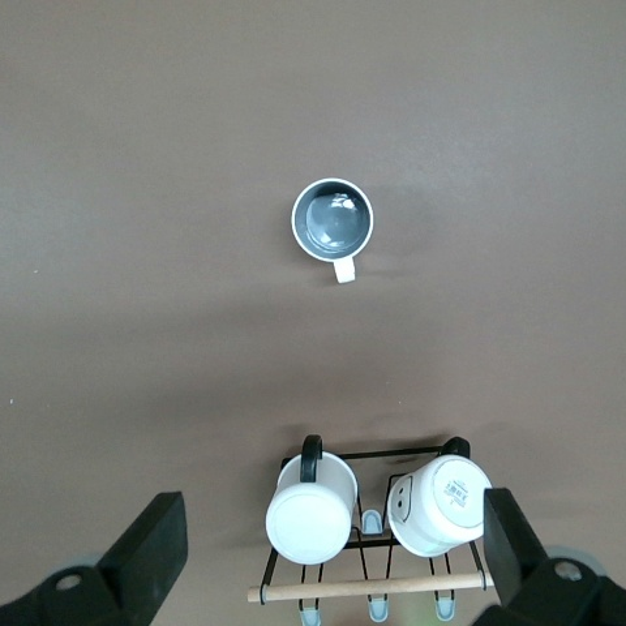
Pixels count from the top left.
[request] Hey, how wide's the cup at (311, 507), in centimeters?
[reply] Approx. 7.8 cm
